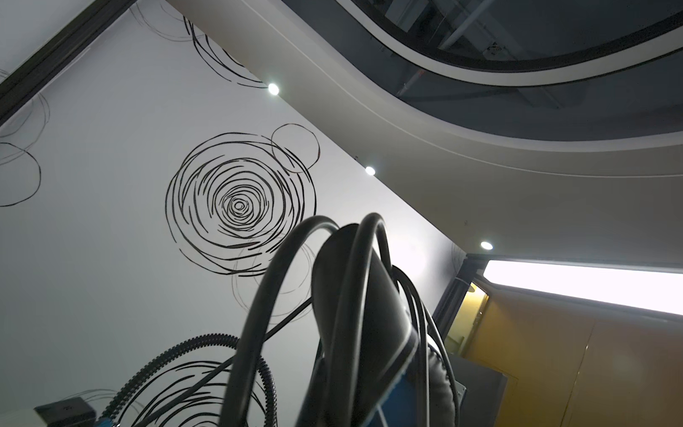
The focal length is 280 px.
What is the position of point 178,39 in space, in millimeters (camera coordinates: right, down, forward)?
(-377, -375, 642)

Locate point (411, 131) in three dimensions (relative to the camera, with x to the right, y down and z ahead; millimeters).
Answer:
(564, -618, 2260)

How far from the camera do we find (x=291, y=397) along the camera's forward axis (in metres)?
0.641

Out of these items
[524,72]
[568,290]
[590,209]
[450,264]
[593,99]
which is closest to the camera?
[568,290]

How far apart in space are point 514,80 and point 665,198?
3.617ft

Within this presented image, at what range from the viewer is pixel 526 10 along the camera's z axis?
66.06 inches

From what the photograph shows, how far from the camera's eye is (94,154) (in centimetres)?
57.6

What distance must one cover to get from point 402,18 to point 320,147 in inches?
71.19

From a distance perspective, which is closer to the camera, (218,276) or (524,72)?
(218,276)

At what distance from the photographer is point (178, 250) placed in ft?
1.975

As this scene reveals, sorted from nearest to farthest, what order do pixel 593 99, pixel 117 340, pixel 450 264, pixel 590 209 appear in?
pixel 117 340 < pixel 450 264 < pixel 593 99 < pixel 590 209

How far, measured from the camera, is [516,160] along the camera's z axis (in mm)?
1918

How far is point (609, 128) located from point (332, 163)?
1.878 m

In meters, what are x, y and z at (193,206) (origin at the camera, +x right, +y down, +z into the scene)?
(-0.326, -0.014, 0.618)

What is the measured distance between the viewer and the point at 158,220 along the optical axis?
59.7 centimetres

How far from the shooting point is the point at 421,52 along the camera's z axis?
162.3cm

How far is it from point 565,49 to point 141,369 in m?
2.461

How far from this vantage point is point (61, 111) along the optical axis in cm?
56.6

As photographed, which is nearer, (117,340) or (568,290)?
(568,290)

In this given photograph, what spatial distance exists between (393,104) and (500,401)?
1941mm

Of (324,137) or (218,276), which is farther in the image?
(324,137)

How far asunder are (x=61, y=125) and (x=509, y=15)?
7.023 ft

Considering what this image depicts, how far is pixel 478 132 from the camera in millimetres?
1959
